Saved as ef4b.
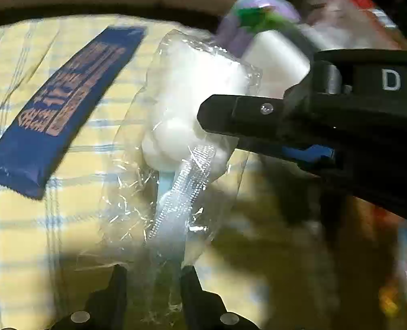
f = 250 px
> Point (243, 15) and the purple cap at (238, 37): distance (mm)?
41 mm
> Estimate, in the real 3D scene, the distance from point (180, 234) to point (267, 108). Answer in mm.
68 mm
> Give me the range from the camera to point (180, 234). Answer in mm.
111 mm
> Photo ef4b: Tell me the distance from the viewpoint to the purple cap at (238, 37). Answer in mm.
384 mm
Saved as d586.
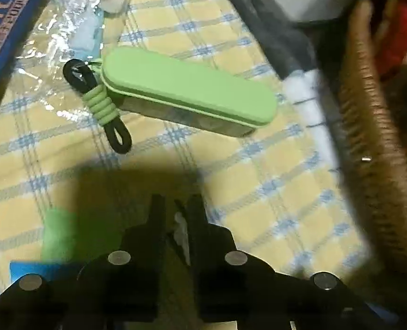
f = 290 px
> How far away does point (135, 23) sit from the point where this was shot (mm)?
207 mm
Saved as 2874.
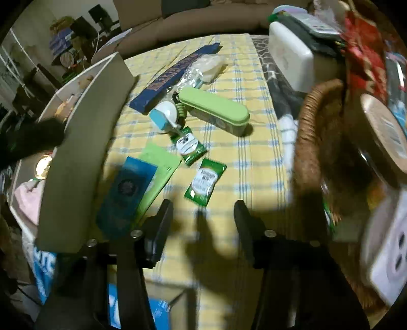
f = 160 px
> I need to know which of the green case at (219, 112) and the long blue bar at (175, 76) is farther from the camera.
The long blue bar
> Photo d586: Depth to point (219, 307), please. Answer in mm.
75 mm
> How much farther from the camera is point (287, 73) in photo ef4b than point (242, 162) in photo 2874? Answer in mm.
78 mm
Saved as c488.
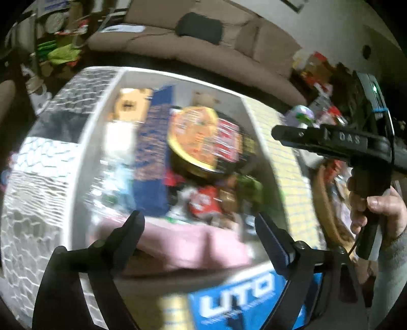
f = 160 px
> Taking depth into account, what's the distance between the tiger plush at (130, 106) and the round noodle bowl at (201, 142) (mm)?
169 mm
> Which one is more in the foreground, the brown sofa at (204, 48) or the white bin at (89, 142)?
The white bin
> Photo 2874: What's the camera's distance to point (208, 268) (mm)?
151 mm
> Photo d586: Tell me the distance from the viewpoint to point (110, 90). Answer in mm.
165 mm
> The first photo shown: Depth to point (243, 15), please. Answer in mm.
361 mm
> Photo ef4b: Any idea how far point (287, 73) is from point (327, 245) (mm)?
200 mm
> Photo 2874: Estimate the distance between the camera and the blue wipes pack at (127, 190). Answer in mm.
214 mm
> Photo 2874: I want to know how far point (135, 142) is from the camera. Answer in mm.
253 mm
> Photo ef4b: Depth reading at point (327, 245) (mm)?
241 mm
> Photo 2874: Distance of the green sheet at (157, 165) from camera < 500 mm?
Yes
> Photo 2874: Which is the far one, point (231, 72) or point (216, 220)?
Point (231, 72)
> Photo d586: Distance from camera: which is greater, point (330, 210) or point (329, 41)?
Point (329, 41)
